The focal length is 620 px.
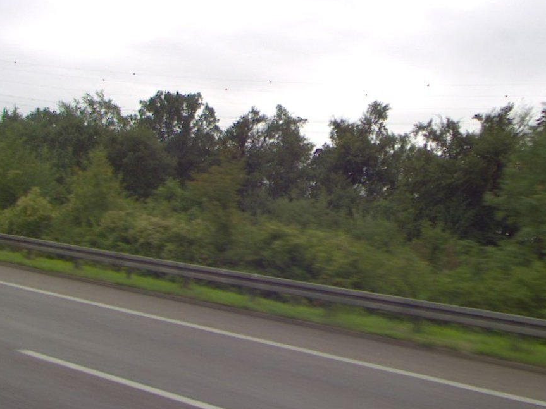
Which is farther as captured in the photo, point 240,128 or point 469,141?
point 240,128

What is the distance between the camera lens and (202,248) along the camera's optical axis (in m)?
20.3

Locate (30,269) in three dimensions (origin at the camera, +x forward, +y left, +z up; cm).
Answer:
(1728, 679, -175)

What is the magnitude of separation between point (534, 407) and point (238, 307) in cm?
744

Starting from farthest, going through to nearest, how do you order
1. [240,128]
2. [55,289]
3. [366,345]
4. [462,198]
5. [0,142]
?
[240,128] > [462,198] > [0,142] > [55,289] > [366,345]

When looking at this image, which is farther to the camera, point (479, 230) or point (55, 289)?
point (479, 230)

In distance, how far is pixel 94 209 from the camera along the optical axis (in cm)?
2337

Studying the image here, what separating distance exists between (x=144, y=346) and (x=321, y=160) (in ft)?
233

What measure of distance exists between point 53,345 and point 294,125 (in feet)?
218

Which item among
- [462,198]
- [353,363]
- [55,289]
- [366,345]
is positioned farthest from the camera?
[462,198]

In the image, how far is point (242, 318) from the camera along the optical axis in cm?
1275

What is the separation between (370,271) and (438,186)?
42709 millimetres

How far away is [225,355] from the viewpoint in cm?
817

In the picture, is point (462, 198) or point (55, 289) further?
point (462, 198)

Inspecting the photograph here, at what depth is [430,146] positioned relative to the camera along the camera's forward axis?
2601 inches

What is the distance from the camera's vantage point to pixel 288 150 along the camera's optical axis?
226 feet

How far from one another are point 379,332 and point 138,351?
5806 millimetres

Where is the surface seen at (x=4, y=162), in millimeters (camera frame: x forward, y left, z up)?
(27491, 11804, 1753)

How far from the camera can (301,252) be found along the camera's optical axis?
1798 centimetres

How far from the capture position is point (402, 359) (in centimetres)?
996

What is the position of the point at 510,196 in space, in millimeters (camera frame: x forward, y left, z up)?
(18182, -6842, 203)

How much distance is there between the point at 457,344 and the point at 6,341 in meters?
7.82

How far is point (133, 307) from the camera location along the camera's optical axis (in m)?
12.0
